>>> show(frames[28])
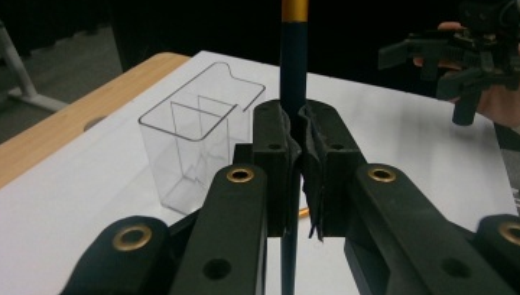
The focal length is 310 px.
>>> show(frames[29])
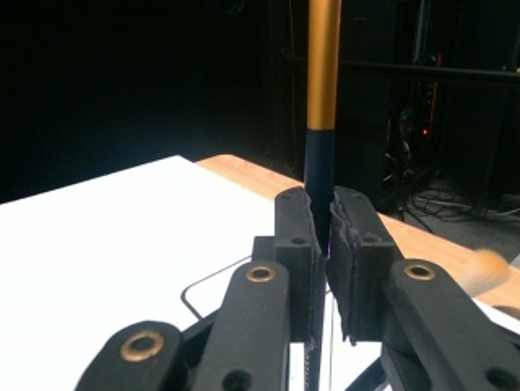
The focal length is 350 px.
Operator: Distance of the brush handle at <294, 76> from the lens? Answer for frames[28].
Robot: 102 millimeters
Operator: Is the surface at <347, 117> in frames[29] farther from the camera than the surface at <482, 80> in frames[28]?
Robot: yep
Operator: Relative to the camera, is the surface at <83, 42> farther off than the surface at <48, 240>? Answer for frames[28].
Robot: yep
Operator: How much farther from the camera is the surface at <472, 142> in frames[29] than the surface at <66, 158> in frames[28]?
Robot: 1126 millimeters
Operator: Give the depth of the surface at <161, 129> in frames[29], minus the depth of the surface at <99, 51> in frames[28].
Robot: -1110 millimeters
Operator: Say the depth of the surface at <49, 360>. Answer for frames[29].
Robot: 263 millimeters
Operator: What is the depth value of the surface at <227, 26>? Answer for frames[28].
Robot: 1070 millimeters
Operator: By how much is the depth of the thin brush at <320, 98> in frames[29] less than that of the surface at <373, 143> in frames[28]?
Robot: 328 millimeters
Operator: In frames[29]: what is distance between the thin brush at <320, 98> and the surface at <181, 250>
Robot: 326 millimeters
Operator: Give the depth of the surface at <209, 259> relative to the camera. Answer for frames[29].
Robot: 359 millimeters
